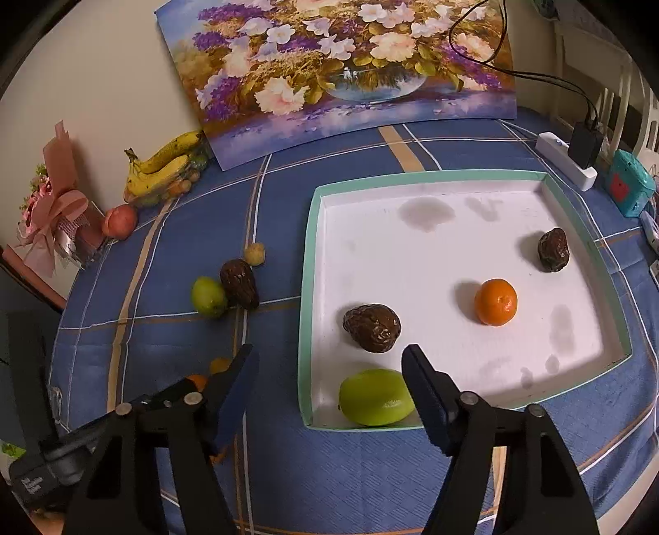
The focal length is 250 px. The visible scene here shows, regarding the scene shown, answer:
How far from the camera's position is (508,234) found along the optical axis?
203 mm

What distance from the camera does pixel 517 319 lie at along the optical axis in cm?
16.4

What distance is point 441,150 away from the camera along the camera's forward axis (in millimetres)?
287

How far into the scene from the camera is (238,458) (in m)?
0.163

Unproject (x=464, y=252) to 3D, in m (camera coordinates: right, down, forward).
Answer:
(0.125, -0.028, 0.207)

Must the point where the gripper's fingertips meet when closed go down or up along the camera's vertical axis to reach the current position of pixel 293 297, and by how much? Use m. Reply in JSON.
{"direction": "up", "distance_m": 0.023}

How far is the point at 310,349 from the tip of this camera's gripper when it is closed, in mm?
52

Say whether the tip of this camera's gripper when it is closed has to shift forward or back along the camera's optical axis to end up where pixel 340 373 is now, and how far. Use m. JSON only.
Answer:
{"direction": "forward", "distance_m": 0.054}

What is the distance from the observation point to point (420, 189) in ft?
0.811

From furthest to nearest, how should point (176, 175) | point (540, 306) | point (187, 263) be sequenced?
point (176, 175), point (187, 263), point (540, 306)

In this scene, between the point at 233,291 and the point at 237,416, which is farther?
the point at 233,291

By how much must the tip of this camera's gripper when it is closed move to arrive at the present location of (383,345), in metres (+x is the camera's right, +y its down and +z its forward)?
(0.036, 0.006, 0.035)

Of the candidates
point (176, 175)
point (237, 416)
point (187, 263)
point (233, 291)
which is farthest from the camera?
point (176, 175)

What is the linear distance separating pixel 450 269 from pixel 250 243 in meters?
0.215

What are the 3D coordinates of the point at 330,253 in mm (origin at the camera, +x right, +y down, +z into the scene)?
(2, -29, 242)

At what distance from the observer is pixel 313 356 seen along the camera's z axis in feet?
0.596

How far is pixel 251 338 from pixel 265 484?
0.132m

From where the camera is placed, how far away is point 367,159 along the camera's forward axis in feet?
1.010

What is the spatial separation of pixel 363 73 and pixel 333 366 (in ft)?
1.336

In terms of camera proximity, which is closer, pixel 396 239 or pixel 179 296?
pixel 396 239

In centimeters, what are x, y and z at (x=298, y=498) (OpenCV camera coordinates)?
(-2.2, 16.2, 13.8)

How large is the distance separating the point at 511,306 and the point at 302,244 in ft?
0.666

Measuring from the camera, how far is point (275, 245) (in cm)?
26.9

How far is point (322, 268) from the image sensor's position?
23.4 centimetres

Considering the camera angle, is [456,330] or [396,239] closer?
[456,330]

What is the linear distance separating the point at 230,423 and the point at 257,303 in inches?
6.50

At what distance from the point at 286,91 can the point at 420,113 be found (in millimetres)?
224
